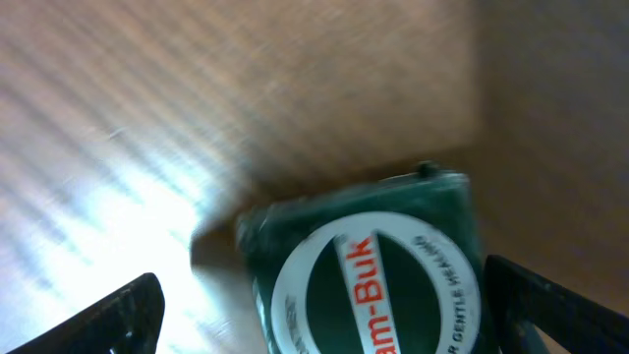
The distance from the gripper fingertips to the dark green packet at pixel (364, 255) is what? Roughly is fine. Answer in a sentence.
Distance from the claw tips to the dark green packet at pixel (364, 255) is estimated at 0.02 metres.
